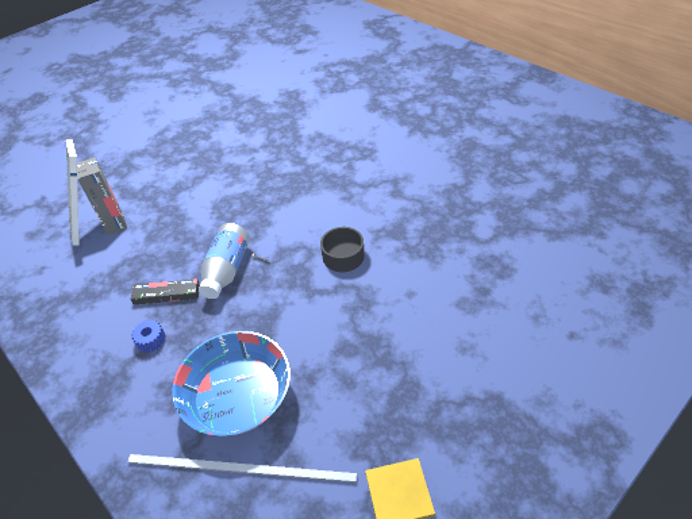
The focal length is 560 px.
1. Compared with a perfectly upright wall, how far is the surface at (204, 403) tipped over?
90°
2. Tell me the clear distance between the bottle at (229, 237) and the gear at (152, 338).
7.0 cm
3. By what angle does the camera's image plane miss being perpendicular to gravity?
42°
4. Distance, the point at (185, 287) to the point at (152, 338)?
9.8 cm
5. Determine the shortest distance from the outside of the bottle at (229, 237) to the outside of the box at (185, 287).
0.9 cm
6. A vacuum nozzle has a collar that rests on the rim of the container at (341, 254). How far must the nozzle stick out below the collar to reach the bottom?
2.4 cm
